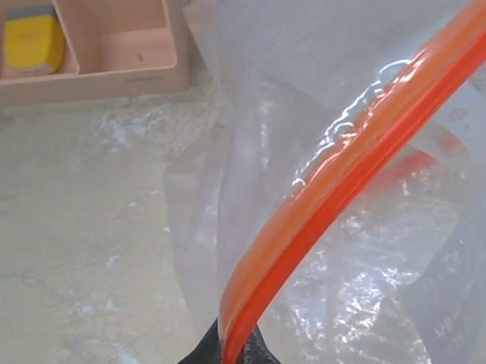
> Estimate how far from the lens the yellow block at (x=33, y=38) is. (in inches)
14
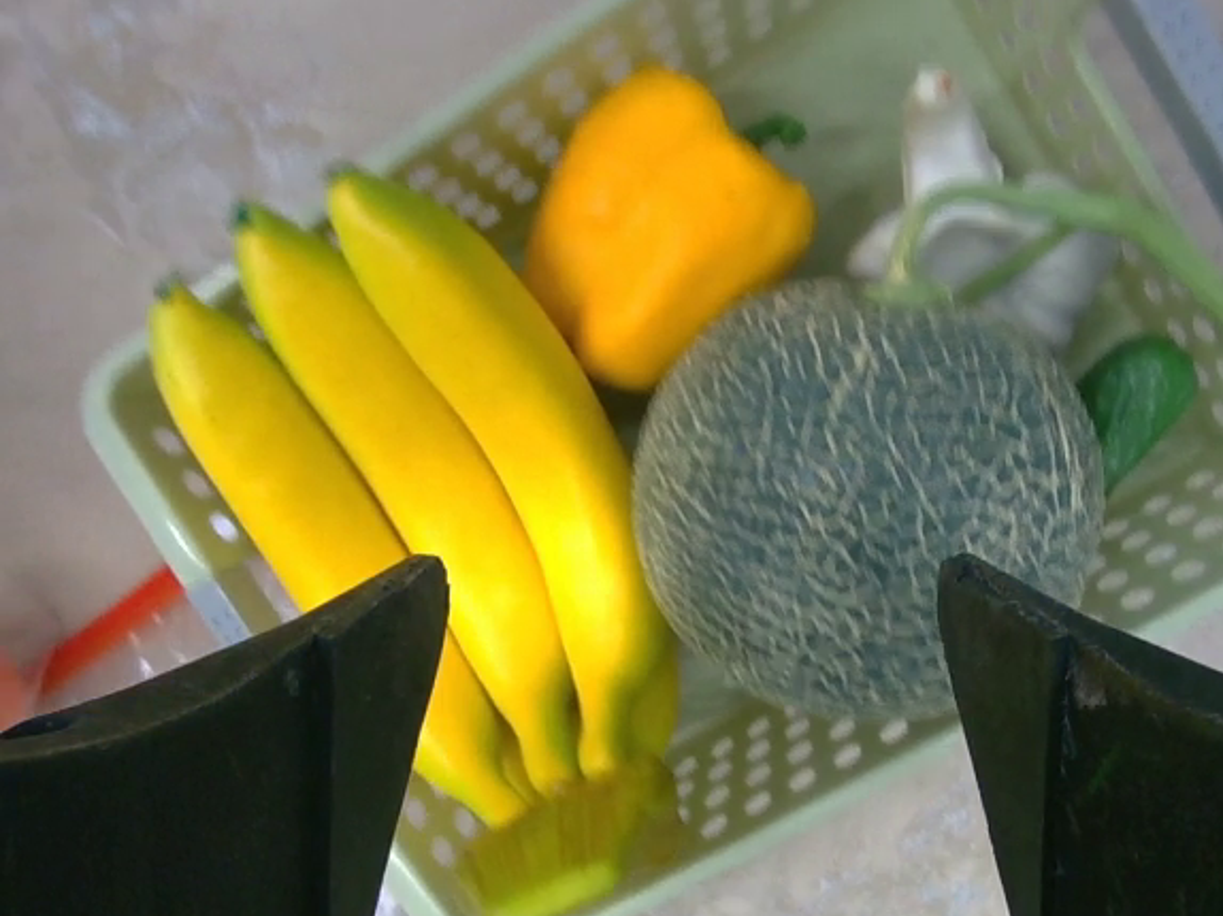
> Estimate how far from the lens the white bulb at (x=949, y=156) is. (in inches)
9
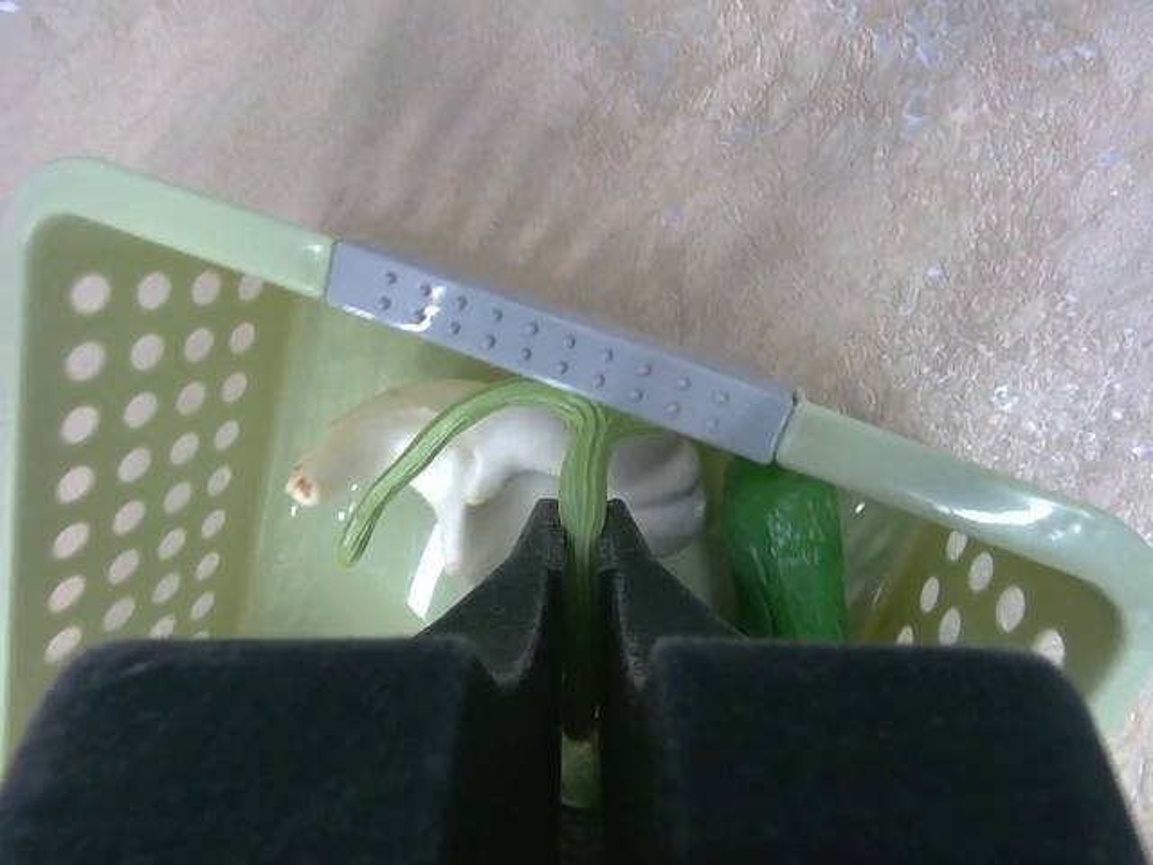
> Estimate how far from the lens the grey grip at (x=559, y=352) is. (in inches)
4
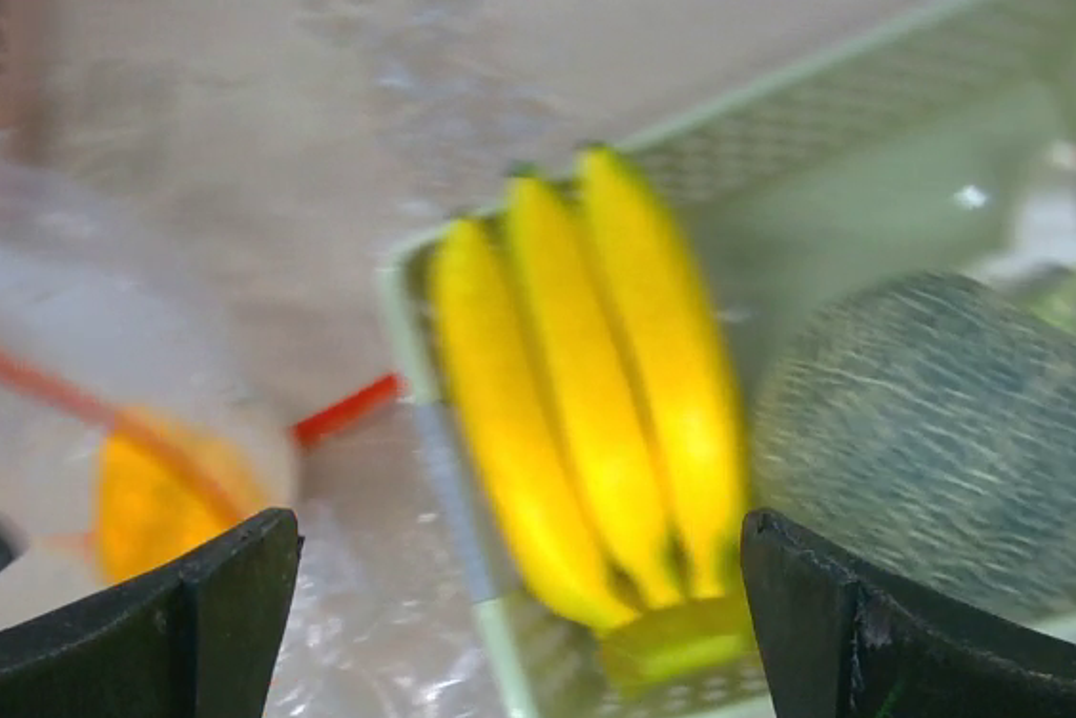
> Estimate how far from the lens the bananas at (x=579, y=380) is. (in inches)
11
